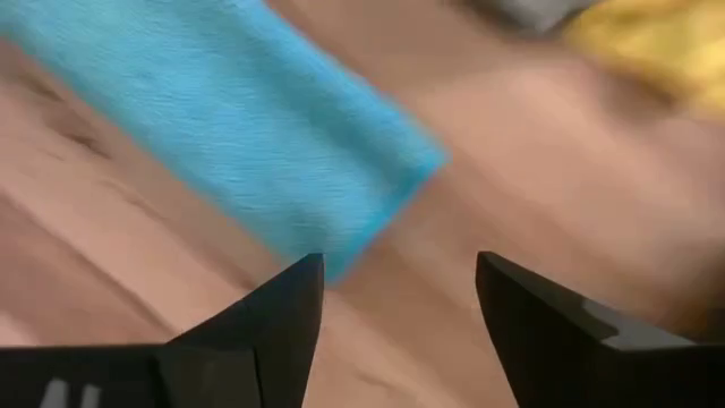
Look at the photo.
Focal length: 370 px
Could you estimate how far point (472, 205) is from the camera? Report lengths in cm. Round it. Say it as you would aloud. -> sixteen centimetres
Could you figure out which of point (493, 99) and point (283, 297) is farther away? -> point (493, 99)
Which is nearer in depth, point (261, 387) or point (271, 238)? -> point (261, 387)
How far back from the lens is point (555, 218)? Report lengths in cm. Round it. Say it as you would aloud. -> sixteen centimetres
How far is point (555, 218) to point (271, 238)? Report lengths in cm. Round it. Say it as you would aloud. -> thirteen centimetres
